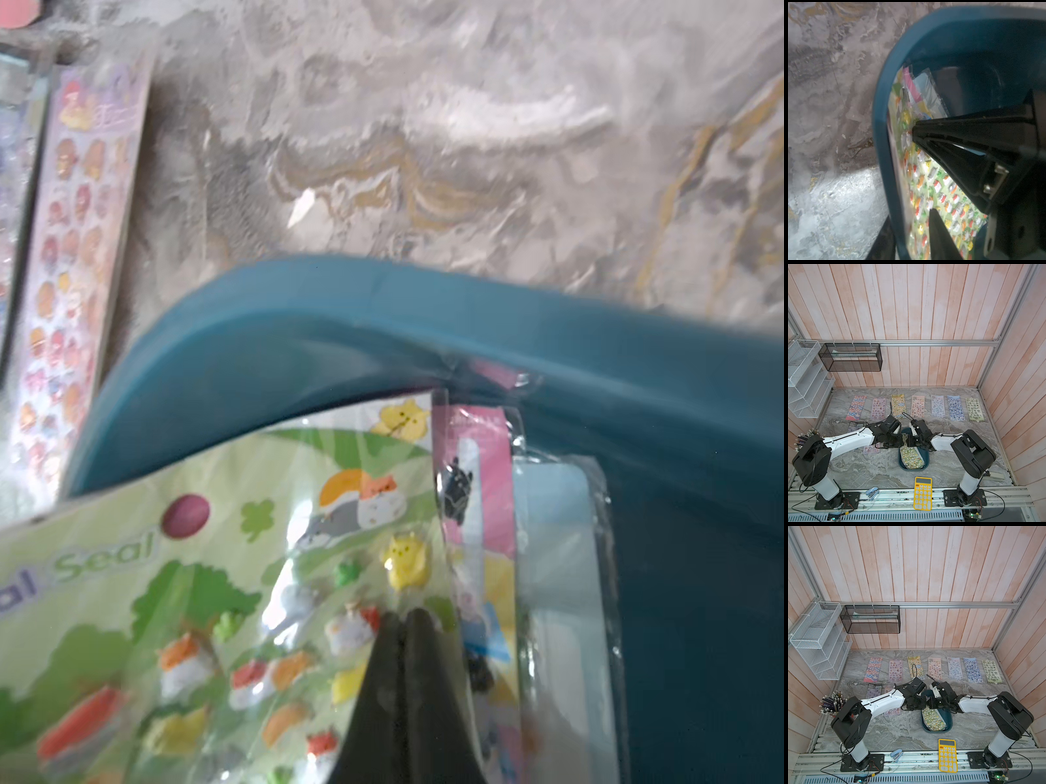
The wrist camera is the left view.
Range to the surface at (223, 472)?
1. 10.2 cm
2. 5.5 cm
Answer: 1. 10.2 cm
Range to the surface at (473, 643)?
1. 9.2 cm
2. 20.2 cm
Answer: 1. 9.2 cm
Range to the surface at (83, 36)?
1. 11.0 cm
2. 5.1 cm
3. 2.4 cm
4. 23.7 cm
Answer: 4. 23.7 cm
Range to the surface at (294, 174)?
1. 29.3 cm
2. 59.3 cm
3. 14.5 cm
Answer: 3. 14.5 cm
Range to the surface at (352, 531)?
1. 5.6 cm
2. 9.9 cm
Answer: 2. 9.9 cm
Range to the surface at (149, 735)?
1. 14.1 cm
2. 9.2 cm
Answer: 2. 9.2 cm
